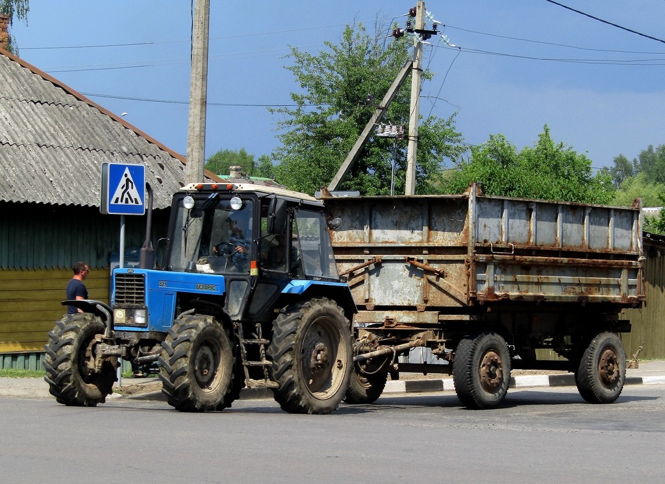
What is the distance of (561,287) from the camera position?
45.4 feet

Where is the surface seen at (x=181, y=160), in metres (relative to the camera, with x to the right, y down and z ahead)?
(-2.85, -1.54, 19.41)

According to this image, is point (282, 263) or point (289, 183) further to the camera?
point (289, 183)

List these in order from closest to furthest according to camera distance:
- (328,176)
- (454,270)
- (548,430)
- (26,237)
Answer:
1. (548,430)
2. (454,270)
3. (26,237)
4. (328,176)

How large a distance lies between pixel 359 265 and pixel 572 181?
105 feet

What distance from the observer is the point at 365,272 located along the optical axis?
44.4 feet

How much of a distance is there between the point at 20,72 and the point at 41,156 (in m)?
2.81

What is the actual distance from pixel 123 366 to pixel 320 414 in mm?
6968

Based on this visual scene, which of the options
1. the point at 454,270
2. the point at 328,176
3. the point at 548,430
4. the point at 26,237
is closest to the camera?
the point at 548,430

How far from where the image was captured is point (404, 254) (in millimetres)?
13344

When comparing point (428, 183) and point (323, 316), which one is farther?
point (428, 183)

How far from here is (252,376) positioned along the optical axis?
36.6 feet

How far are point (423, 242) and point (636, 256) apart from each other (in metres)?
3.83

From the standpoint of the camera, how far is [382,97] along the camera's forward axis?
131ft

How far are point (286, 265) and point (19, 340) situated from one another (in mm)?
7240

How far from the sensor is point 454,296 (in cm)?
1284

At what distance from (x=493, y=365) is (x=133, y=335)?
488 cm

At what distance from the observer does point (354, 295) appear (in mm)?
13602

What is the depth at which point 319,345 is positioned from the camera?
37.6 ft

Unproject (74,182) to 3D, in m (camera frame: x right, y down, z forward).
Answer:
(-4.31, -0.99, 17.14)

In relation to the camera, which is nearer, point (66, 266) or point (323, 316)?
point (323, 316)

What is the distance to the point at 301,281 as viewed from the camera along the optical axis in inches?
452

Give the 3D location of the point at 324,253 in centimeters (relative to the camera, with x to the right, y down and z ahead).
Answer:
(-10, 13, 1213)
